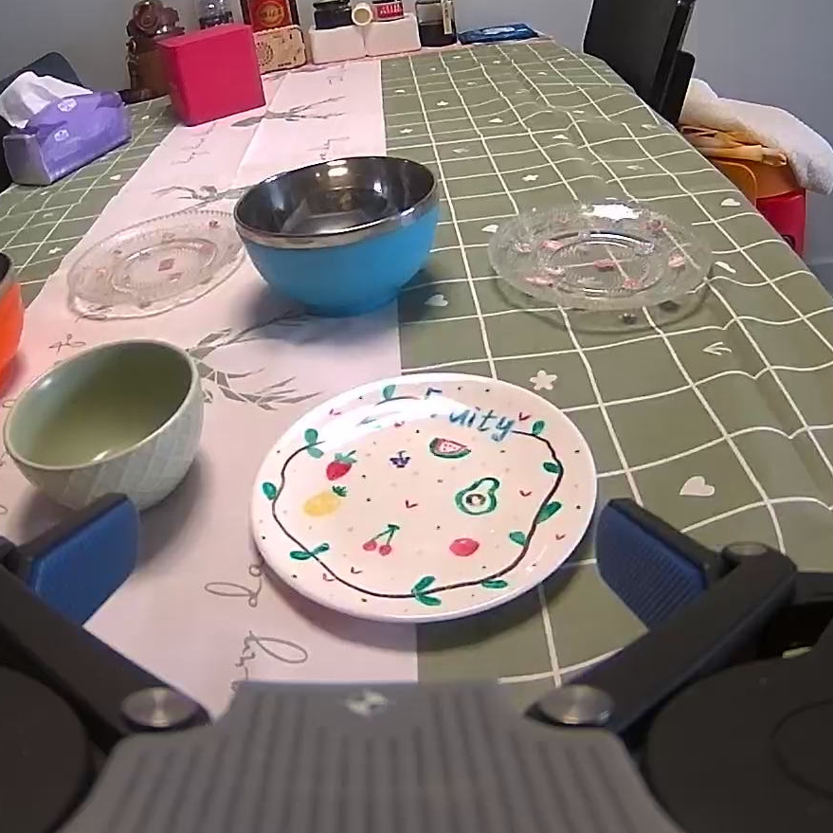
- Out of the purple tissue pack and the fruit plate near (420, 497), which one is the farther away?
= purple tissue pack
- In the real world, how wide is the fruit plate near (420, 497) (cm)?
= 14.8
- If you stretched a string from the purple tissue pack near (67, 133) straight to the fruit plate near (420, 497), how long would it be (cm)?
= 75.0
